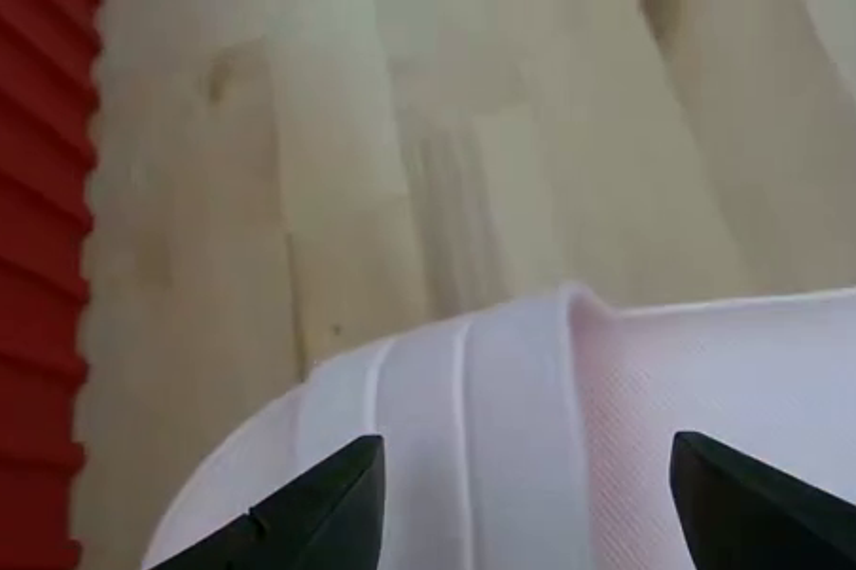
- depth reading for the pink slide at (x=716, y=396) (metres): 0.15
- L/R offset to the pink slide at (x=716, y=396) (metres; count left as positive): -0.05
